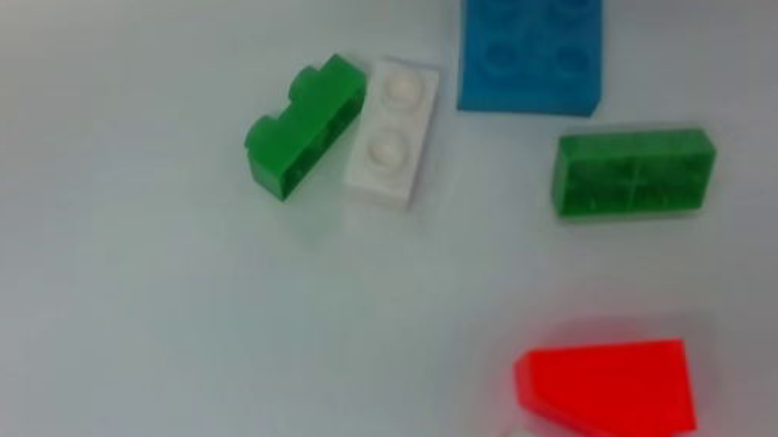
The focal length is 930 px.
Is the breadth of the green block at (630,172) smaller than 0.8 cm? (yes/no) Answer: No
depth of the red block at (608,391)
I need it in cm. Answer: 19.4 cm
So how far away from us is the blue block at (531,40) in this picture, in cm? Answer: 21.8 cm
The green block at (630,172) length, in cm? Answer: 3.3 cm
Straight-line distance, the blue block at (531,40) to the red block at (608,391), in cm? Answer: 8.3 cm
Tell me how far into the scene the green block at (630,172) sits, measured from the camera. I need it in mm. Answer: 206 mm
